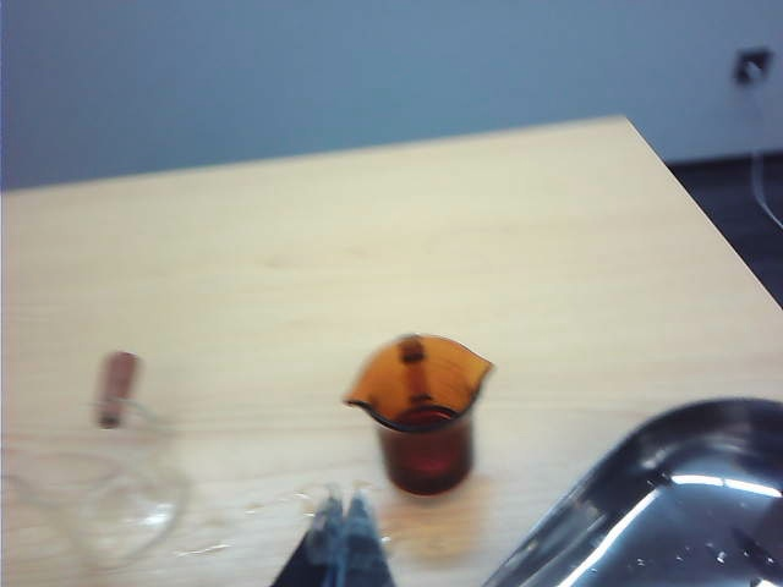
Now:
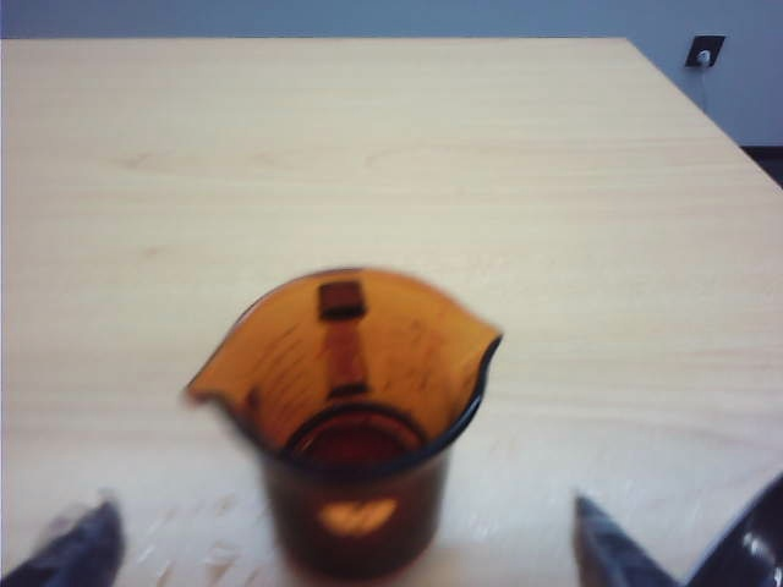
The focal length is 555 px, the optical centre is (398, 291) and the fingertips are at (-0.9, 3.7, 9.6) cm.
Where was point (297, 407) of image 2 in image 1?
[395, 407]
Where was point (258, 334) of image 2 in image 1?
[372, 371]
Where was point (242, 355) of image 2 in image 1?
[366, 382]
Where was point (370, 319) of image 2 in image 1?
[426, 361]
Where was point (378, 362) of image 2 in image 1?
[431, 382]
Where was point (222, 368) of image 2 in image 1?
[358, 389]
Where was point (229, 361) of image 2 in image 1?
[360, 385]
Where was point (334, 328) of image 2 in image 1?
[409, 366]
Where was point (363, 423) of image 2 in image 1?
[428, 415]
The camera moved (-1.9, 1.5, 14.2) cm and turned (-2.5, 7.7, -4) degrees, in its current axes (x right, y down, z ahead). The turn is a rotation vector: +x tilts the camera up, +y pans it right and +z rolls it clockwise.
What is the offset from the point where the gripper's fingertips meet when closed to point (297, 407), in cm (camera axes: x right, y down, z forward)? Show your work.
Same point in image 1: (395, 407)
Lens distortion: small, but there's too little parallax to triangulate reliably
Depth by eye ≈ 15.9 cm
Right of the camera = (x - centre x) * depth / focal length = (297 - 398) * 15.9 / 555 = -2.9 cm
Down from the camera = (y - centre y) * depth / focal length = (407 - 291) * 15.9 / 555 = 3.3 cm
Offset = (right, down, depth) - fingertips = (-2.9, 3.3, 15.9) - (-0.9, 3.7, 9.6) = (-2.0, -0.4, 6.3) cm
If I closed now, would that point be between the fingertips? no
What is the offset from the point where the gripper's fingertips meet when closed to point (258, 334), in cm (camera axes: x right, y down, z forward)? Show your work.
Same point in image 1: (372, 371)
Lens distortion: small
Corrected for the turn = (372, 371) rotated by (2.5, -7.7, 4) degrees = (292, 343)
Parallax in x = 292 - 258 = 34 px
Pixels from centre = 292 - 398 = -106 px
Depth = (focal length * move right - pixels from centre * move ahead) / parallax = (555 * (-1.9) - (-106) * 14.2) / 34 = (-1054.5 - (-1505.2)) / 34 = 450.7 / 34 = 13.3 cm
Right of the camera = (x - centre x) * depth / focal length = (258 - 398) * 13.3 / 555 = -3.4 cm
Down from the camera = (y - centre y) * depth / focal length = (334 - 291) * 13.3 / 555 = 1.0 cm
Offset = (right, down, depth) - fingertips = (-3.4, 1.0, 13.3) - (-0.9, 3.7, 9.6) = (-2.5, -2.7, 3.7) cm
If I closed now, would that point be between the fingertips? no
